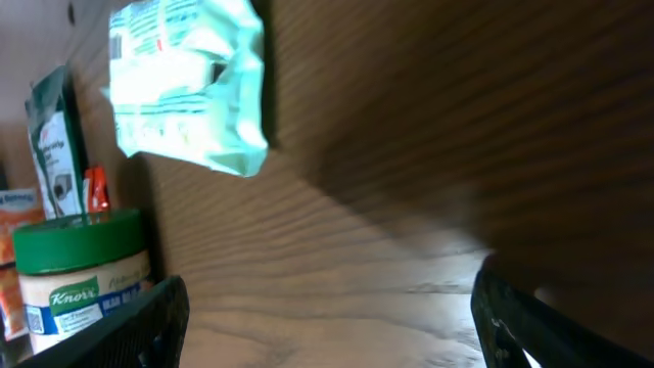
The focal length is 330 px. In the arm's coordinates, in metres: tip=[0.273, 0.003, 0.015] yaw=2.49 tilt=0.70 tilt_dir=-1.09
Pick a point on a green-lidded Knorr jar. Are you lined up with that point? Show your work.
Green-lidded Knorr jar: at (77, 276)
Spot straight below the gripper: (374, 270)
Offset right in the image ≈ -0.157 m
Offset up in the image ≈ -0.029 m
Image right, in the arm's axes = (cos(yaw), sin(yaw)) = (cos(2.49), sin(2.49)) = (-0.795, 0.606)
Image up, in the arm's axes = (-sin(yaw), cos(yaw)) = (-0.606, -0.795)
Move = offset right · image right + offset up · image up = -0.157 · (-0.795, 0.606) + (-0.029) · (-0.606, -0.795) = (0.142, -0.072) m
Target = tip + move = (0.273, 0.003) + (0.142, -0.072) = (0.415, -0.069) m
Distance to move = √(0.142² + (-0.072)²) = 0.159 m
Lined up (within 0.02 m)? 0.159 ≥ 0.02, so no
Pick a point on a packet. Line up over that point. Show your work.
Packet: at (189, 86)
Spot straight below the gripper: (374, 270)
Offset right in the image ≈ -0.074 m
Offset up in the image ≈ 0.068 m
Image right, in the arm's axes = (cos(yaw), sin(yaw)) = (cos(2.49), sin(2.49)) = (-0.795, 0.606)
Image up, in the arm's axes = (-sin(yaw), cos(yaw)) = (-0.606, -0.795)
Move = offset right · image right + offset up · image up = -0.074 · (-0.795, 0.606) + 0.068 · (-0.606, -0.795) = (0.018, -0.099) m
Target = tip + move = (0.273, 0.003) + (0.018, -0.099) = (0.291, -0.096) m
Distance to move = √(0.018² + (-0.099)²) = 0.101 m
Lined up to begin with (within 0.02 m)? 0.101 ≥ 0.02, so no
